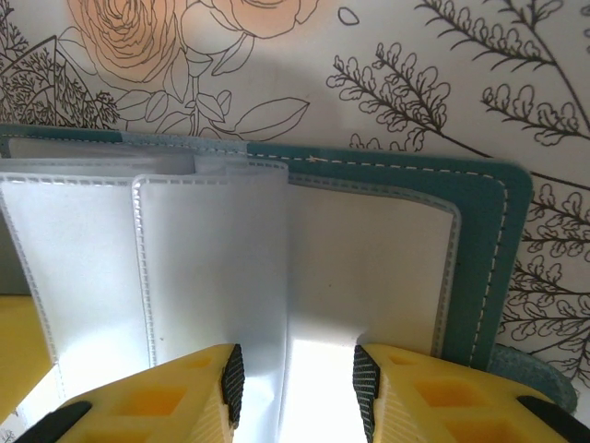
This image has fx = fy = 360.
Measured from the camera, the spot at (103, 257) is 0.090m away.
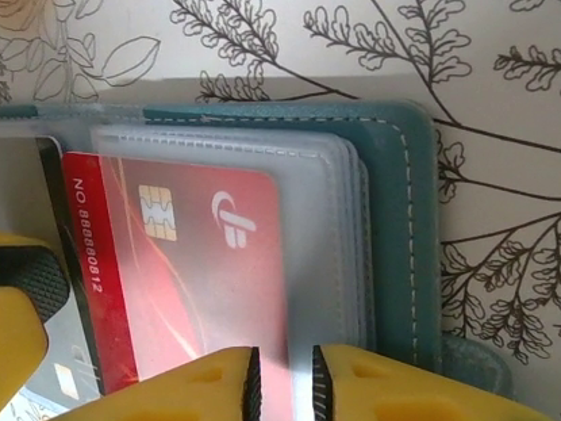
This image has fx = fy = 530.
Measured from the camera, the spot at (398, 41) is 0.078m away.
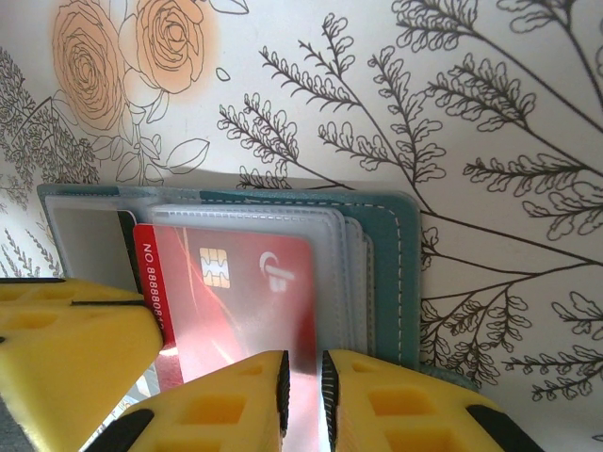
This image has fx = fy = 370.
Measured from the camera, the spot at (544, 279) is 0.066m away.
